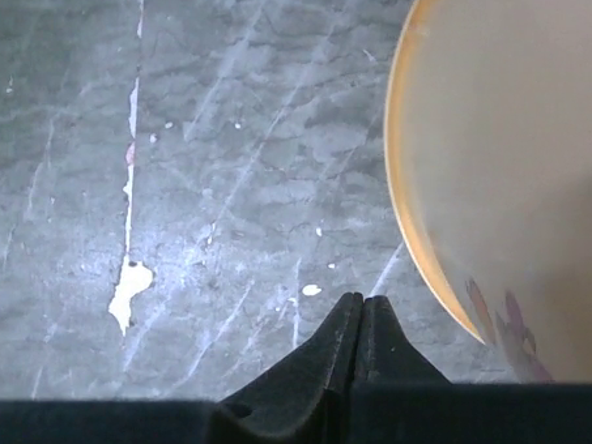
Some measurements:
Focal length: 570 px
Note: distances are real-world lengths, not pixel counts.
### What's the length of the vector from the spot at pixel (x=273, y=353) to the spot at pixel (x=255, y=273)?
Approximately 4.2 cm

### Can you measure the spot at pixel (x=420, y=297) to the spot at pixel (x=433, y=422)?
Approximately 24.4 cm

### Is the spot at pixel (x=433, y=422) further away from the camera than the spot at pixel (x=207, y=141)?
No

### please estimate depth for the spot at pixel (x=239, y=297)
Approximately 27.3 cm

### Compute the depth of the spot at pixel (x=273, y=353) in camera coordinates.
Approximately 27.9 cm

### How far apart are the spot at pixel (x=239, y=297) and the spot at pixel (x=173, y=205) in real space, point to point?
Approximately 5.2 cm

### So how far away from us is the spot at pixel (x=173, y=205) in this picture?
Approximately 26.3 cm

